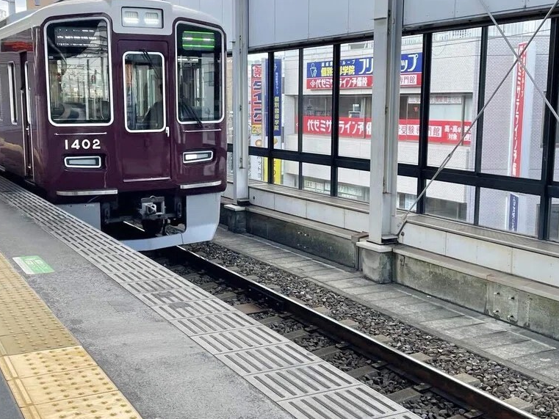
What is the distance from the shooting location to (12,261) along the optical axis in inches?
206

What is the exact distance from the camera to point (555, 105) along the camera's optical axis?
679cm

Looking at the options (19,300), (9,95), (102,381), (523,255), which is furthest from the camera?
(9,95)

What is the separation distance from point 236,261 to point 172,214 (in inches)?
43.9

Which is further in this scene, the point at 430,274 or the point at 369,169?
the point at 369,169

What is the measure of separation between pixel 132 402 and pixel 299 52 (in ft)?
26.5

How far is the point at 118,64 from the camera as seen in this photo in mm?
7436

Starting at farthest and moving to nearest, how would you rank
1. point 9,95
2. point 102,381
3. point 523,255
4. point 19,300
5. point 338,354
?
point 9,95 → point 523,255 → point 338,354 → point 19,300 → point 102,381

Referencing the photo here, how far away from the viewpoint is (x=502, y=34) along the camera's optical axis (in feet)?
21.5

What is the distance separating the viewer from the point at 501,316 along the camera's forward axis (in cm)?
659

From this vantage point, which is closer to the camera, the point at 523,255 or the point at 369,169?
the point at 523,255

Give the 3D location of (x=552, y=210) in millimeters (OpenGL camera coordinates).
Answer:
(2655, -6, -6888)

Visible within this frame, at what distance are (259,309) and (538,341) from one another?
8.23 feet

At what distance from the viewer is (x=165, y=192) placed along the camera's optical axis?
26.6 ft

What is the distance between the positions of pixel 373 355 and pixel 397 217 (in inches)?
120

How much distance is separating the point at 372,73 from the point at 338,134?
4.41 feet

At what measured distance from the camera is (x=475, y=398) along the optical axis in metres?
4.58

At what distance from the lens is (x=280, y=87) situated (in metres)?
11.1

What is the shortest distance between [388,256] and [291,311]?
5.92 feet

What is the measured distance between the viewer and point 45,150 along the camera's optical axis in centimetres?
733

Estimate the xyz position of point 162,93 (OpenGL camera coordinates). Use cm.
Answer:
(-134, 133, -779)

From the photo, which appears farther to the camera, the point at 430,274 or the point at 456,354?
the point at 430,274

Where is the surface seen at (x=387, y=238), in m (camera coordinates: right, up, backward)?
(1.23, -0.33, -7.96)
